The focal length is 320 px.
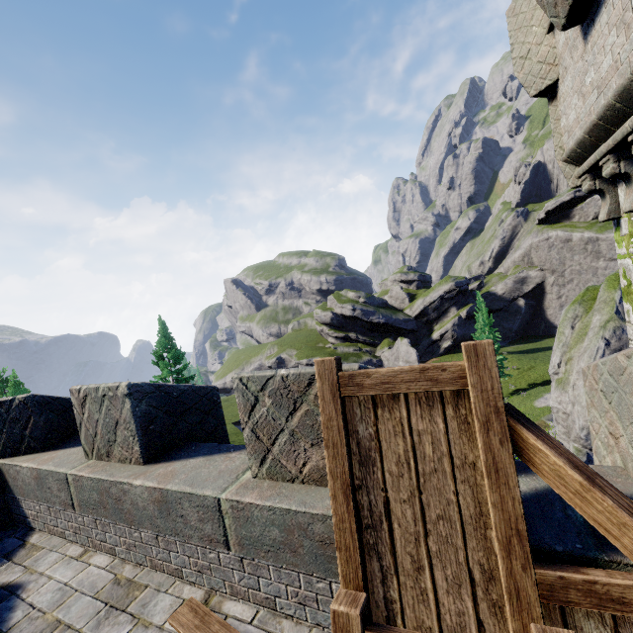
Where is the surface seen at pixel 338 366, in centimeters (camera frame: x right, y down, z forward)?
(15, 34, 215)

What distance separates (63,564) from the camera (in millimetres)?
3943

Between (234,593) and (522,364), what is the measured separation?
50346 millimetres

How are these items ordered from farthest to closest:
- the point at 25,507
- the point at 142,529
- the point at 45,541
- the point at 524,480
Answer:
the point at 25,507, the point at 45,541, the point at 142,529, the point at 524,480

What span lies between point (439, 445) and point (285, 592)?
2044 mm

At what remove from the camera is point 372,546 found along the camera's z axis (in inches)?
79.2

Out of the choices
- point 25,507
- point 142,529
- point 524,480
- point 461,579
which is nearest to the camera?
point 461,579

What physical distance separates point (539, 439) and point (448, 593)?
1056 millimetres

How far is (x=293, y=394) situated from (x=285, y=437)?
44 centimetres

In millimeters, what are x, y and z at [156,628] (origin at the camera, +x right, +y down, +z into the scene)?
(-1458, 2848, 2889)

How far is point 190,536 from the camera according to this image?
3158mm

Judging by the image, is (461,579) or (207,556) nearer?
(461,579)

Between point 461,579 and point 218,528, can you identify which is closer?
point 461,579

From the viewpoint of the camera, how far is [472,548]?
1.80 meters

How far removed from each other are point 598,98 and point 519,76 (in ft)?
8.30

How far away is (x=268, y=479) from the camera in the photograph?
302 centimetres

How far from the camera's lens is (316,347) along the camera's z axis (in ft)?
194

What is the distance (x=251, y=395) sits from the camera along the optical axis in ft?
9.77

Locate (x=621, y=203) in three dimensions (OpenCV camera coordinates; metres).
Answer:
(4.97, -1.84, 5.15)

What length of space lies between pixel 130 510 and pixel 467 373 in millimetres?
3932

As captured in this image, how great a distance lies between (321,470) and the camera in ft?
8.98

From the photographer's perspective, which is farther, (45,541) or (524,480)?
(45,541)

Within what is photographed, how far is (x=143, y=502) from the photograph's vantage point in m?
3.44
